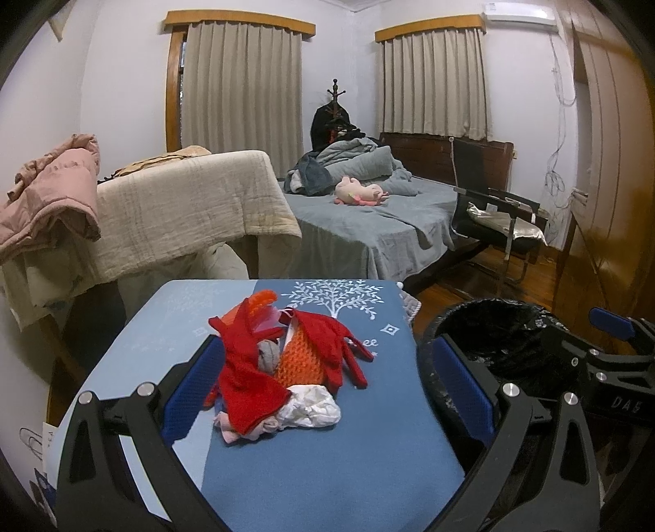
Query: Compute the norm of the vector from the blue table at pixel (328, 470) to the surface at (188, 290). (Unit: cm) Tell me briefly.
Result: About 49.8 centimeters apart.
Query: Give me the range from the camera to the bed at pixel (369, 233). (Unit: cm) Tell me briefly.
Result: Maybe 102.7 centimeters.
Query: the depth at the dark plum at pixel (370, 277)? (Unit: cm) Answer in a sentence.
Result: The camera can't see the dark plum from here.
